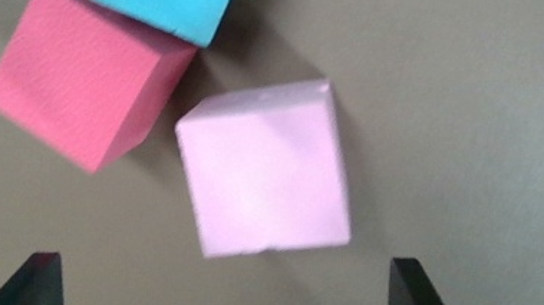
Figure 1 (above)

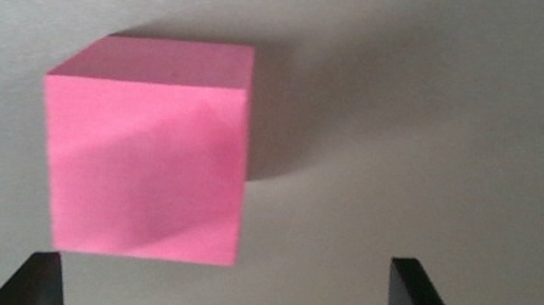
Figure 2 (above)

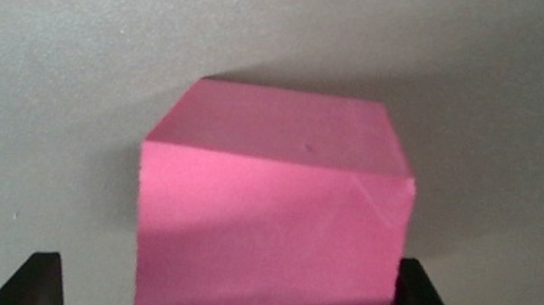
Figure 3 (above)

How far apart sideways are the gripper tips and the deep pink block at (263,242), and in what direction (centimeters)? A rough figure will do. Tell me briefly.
Close to 1 centimeter right.

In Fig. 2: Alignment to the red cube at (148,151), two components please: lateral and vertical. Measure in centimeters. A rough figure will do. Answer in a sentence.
Shift 2 centimeters left and 4 centimeters up.

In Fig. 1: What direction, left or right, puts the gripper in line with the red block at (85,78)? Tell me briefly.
Looks like left.

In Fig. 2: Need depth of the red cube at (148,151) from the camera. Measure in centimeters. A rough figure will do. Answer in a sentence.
I'd say 17 centimeters.

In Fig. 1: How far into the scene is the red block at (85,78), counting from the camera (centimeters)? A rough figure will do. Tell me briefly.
23 centimeters.

